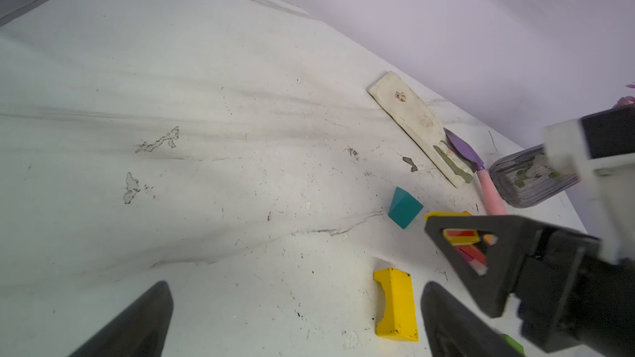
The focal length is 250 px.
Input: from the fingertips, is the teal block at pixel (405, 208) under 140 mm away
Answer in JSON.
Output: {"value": false}
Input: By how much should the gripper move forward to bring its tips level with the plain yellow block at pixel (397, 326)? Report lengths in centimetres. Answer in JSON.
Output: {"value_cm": 8.0}
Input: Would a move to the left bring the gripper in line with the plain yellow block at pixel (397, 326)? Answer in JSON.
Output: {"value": false}
